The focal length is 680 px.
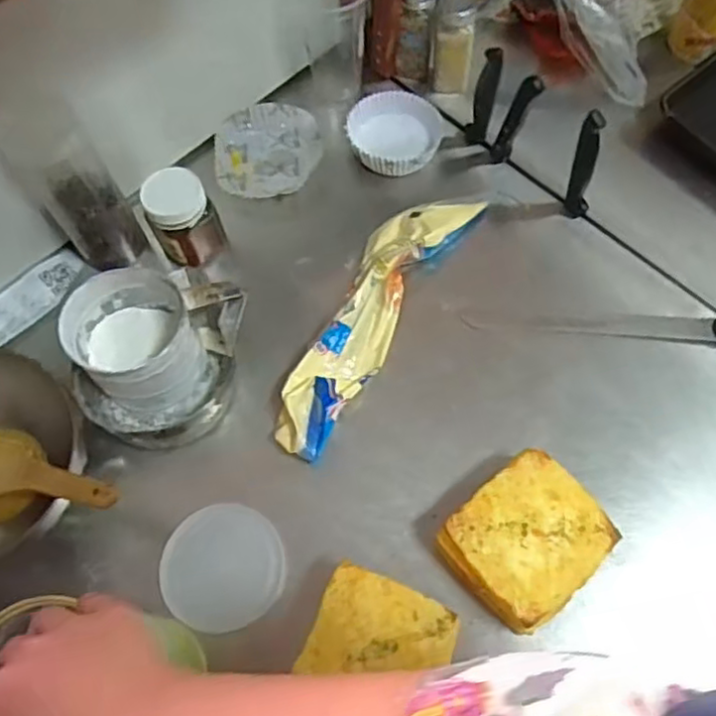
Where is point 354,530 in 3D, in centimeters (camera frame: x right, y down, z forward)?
(-0.3, 16.0, 63.0)

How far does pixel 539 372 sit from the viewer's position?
69.3cm

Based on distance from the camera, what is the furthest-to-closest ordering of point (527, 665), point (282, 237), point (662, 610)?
1. point (282, 237)
2. point (662, 610)
3. point (527, 665)

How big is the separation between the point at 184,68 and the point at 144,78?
0.046m

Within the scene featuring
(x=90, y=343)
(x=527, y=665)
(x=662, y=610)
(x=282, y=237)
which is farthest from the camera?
(x=282, y=237)

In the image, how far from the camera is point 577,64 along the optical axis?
836 millimetres

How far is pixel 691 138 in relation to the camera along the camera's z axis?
76.0 centimetres

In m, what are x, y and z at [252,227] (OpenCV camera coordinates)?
(-0.120, -0.148, 0.777)

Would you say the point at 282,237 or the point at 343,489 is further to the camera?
the point at 282,237

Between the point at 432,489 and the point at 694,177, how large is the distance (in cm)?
47.8

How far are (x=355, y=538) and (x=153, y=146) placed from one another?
0.487 m

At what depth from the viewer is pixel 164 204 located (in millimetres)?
678

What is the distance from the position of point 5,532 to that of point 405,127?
0.601m

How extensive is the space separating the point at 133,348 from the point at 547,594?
452 millimetres

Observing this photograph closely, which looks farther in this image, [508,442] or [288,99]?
[288,99]

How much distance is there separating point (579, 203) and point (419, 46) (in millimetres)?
260

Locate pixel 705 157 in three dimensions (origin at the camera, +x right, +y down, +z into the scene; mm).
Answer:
(393, -227, 754)

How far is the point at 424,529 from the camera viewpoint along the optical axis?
2.070ft

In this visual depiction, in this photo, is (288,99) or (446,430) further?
(288,99)

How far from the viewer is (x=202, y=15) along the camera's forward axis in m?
0.737

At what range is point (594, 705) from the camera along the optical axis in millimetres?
253

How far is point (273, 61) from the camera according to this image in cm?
78.7

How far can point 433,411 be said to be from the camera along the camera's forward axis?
0.669 metres
